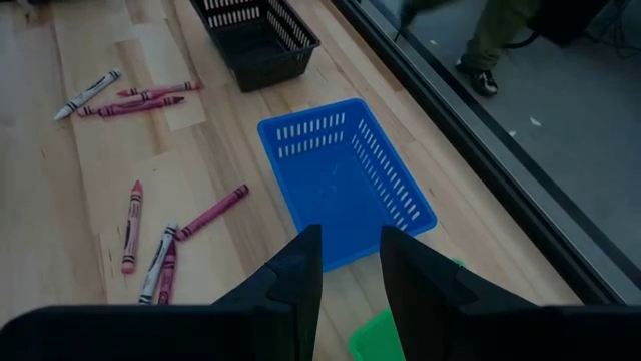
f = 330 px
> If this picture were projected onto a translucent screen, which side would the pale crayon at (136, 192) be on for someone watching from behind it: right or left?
Right.
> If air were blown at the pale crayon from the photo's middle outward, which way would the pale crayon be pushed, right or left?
Left.
